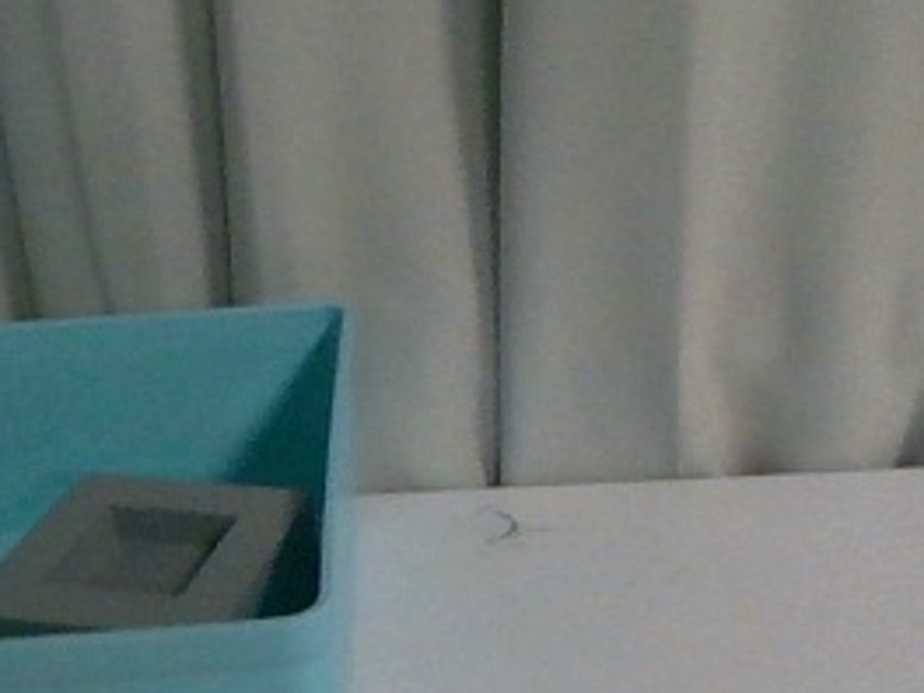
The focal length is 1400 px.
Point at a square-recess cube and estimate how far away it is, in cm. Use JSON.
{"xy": [131, 554], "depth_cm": 48.2}
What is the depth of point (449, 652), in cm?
55.3
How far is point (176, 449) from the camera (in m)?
0.617
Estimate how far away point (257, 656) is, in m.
0.399
